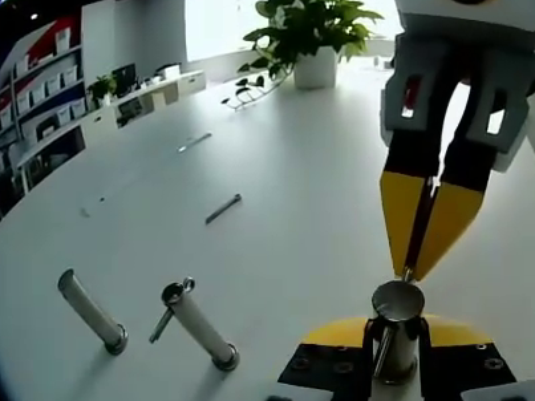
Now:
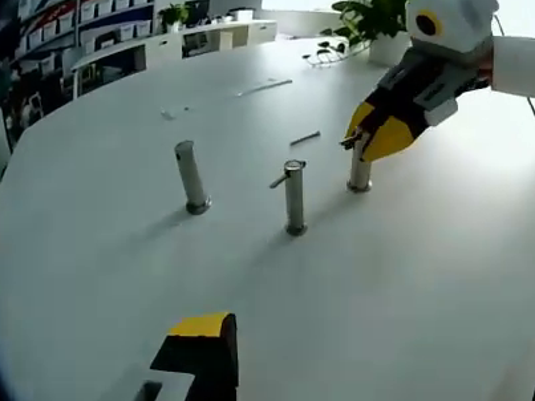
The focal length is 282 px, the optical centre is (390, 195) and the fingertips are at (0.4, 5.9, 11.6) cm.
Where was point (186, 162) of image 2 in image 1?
[75, 297]
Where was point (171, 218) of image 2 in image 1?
[91, 364]
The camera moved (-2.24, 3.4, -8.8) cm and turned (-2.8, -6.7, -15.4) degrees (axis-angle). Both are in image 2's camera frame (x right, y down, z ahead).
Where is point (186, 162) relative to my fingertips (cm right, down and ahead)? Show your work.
Same point in image 1: (75, 297)
Lens distortion: too large to triangulate
Estimated depth ≈ 18.6 cm
Right of the camera ≈ -16.9 cm
Down from the camera ≈ -2.7 cm
Offset = (right, down, depth) − fingertips = (-16.9, -2.7, 18.6) − (0.4, 5.9, 11.6) = (-17.3, -8.6, 7.0) cm
Would closing now pinch that exact spot? no
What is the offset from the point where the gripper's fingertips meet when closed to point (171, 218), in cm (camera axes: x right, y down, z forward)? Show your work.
Same point in image 1: (91, 364)
Lens distortion: too large to triangulate
Estimated depth ≈ 20.0 cm
Right of the camera ≈ -20.1 cm
Down from the camera ≈ 2.1 cm
Offset = (right, down, depth) − fingertips = (-20.1, 2.1, 20.0) − (0.4, 5.9, 11.6) = (-20.5, -3.8, 8.4) cm
Would closing now pinch that exact spot? no
